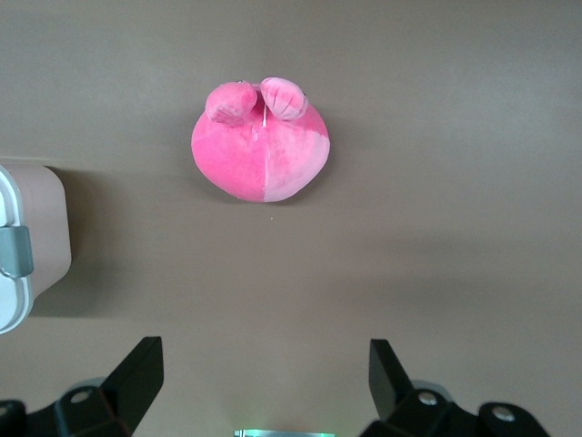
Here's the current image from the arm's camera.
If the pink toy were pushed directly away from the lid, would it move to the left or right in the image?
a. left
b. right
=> b. right
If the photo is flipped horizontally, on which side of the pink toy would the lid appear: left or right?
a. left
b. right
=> b. right
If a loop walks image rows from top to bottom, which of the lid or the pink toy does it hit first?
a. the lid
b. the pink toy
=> b. the pink toy
